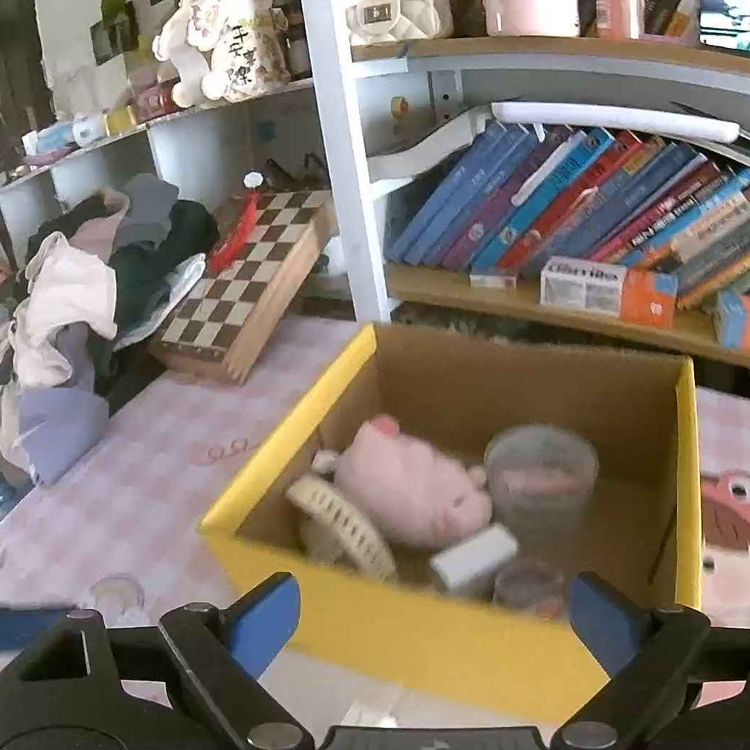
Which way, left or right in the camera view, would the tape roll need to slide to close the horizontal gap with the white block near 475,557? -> right
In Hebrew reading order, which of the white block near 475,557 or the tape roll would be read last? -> the tape roll
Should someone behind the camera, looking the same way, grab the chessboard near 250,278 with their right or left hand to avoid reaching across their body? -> left
